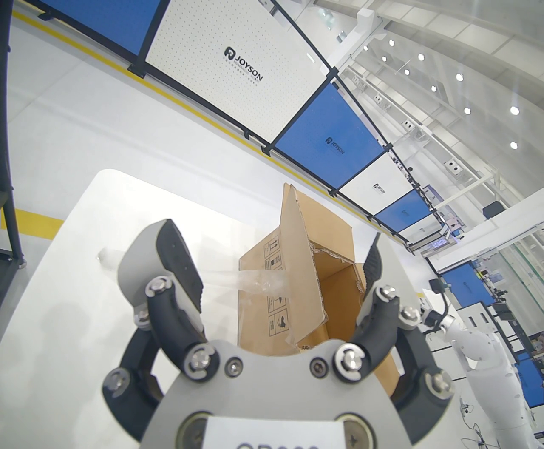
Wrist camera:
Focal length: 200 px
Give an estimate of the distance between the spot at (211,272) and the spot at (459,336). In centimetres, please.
That's roughly 66.1 cm.
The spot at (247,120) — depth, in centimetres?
Estimated at 222.6 cm.
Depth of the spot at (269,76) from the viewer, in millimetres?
Around 1928 mm.
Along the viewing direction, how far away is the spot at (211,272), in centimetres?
Somewhere near 44.6 cm.
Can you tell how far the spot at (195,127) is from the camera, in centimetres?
181.7 cm or so.
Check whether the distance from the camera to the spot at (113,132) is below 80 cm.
no
